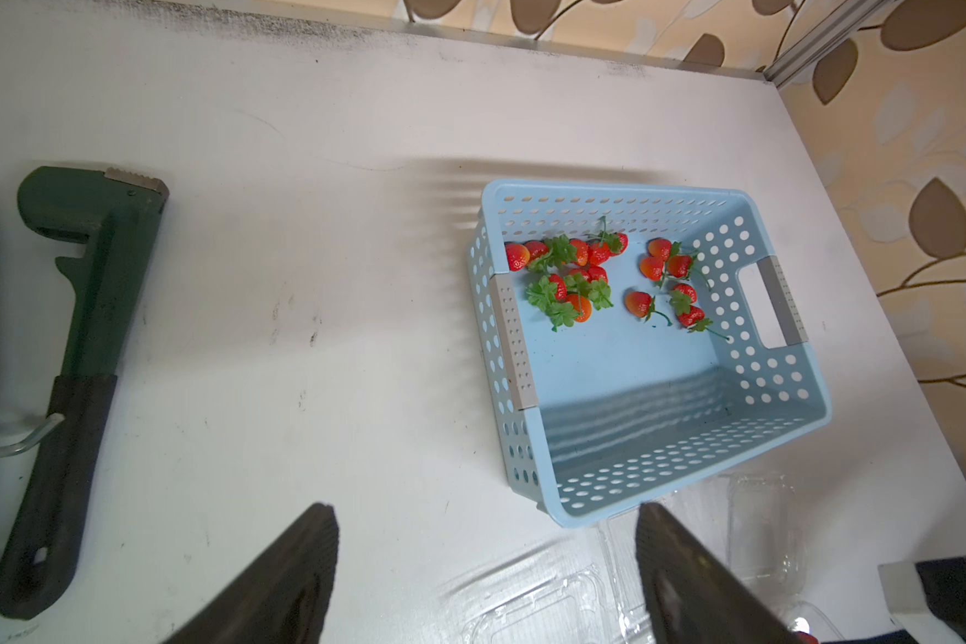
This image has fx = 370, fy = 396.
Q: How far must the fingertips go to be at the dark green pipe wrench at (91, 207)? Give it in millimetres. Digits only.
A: 285
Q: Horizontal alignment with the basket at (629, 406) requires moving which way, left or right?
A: right
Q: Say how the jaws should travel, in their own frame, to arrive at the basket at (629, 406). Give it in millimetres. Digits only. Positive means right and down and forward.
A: (132, 139, 203)
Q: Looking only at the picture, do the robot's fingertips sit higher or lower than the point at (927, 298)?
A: lower
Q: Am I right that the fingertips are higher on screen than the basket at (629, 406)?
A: no
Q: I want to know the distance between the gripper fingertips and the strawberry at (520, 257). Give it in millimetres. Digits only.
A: 252
